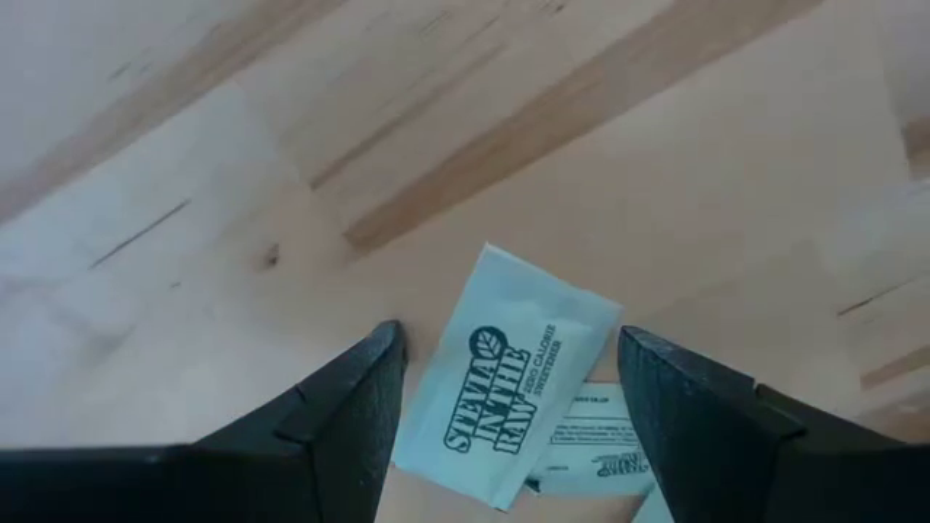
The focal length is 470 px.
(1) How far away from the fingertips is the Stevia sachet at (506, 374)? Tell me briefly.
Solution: The straight-line distance between the gripper tips and the Stevia sachet at (506, 374) is 0.4 inches.
